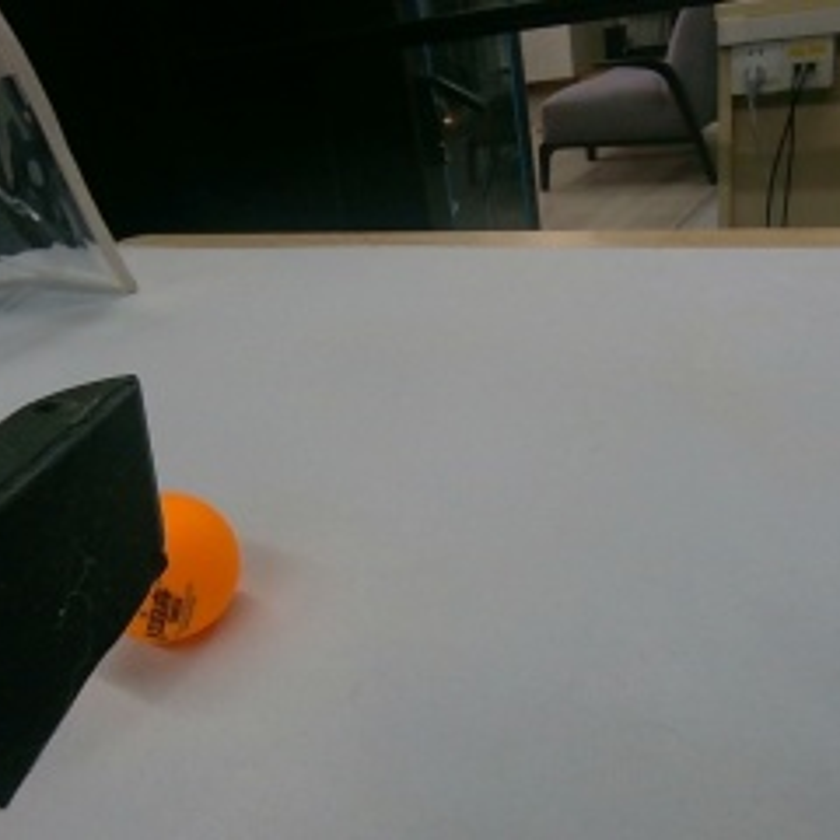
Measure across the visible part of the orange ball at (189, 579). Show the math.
Physical size ≈ 3.6 cm
Opposite edges: (173, 640), (209, 505)
Size in the image = sqrt((209 - 173)^2 + (640 - 505)^2) = 140 px
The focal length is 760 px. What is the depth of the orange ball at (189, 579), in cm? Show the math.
Depth = focal length * physical size / size in the image = 760 * 3.6 / 140 = 19.5 cm
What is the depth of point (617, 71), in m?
2.215
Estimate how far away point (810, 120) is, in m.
1.251
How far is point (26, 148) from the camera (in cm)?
47.7
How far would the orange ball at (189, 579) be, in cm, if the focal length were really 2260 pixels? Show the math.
Depth = focal length * physical size / size in the image = 2260 * 3.6 / 140 = 58.1 cm
